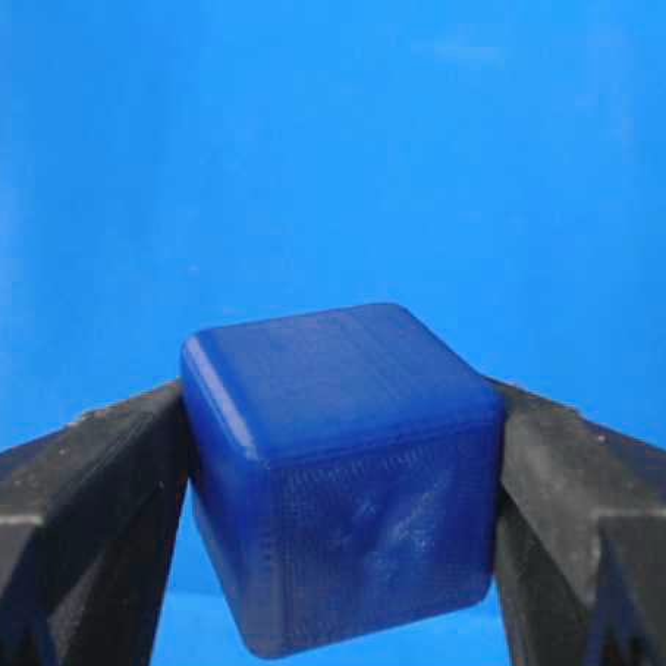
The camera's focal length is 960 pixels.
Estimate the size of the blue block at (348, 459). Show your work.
True span ~ 5.0 cm
Edges: (326, 311), (375, 630)
Span in the image = sqrt((375 - 326)**2 + (630 - 311)**2) = 323 px
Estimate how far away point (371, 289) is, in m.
0.35
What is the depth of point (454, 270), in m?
0.35
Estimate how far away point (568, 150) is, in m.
0.38
